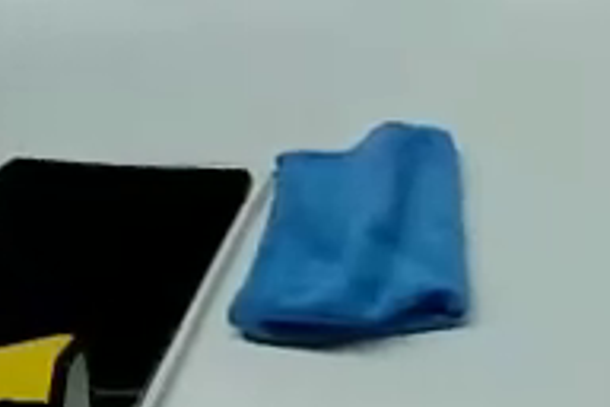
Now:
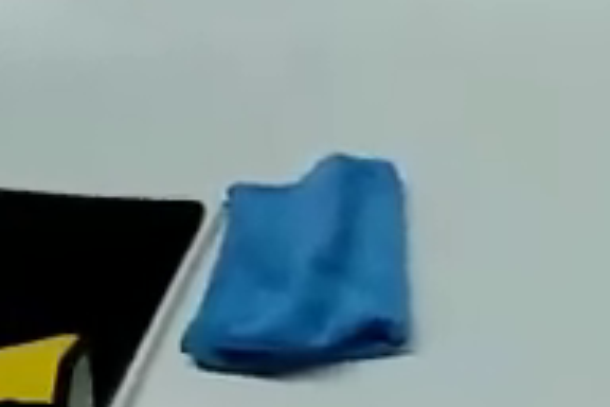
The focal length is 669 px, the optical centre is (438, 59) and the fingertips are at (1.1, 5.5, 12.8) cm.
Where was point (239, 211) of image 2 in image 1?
[290, 180]
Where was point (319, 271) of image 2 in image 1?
[375, 241]
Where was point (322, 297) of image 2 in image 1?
[376, 268]
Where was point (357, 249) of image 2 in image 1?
[412, 219]
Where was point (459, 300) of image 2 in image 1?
[511, 275]
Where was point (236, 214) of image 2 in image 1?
[286, 183]
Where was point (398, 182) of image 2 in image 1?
[454, 151]
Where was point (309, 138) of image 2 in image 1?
[359, 107]
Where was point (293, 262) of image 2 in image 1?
[348, 231]
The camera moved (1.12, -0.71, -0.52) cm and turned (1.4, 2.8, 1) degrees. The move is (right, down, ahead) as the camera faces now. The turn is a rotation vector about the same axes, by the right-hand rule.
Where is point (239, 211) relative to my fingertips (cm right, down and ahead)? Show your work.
Same point in image 1: (290, 180)
Lens distortion: too large to triangulate
Depth by eye ≈ 30.9 cm
Right of the camera ≈ -9.7 cm
Down from the camera ≈ 7.4 cm
From the fingertips = (right, down, depth) − fingertips = (-9.7, 7.4, 30.9) − (1.1, 5.5, 12.8) = (-10.8, 1.9, 18.1) cm
If I closed now, would that point be between the fingertips? no
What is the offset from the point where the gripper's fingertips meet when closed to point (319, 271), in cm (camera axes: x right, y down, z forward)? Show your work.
Same point in image 1: (375, 241)
Lens distortion: too large to triangulate
Depth by eye ≈ 26.3 cm
Right of the camera ≈ -4.9 cm
Down from the camera ≈ 8.8 cm
From the fingertips = (right, down, depth) − fingertips = (-4.9, 8.8, 26.3) − (1.1, 5.5, 12.8) = (-6.0, 3.3, 13.5) cm
If I closed now, would that point be between the fingertips? no
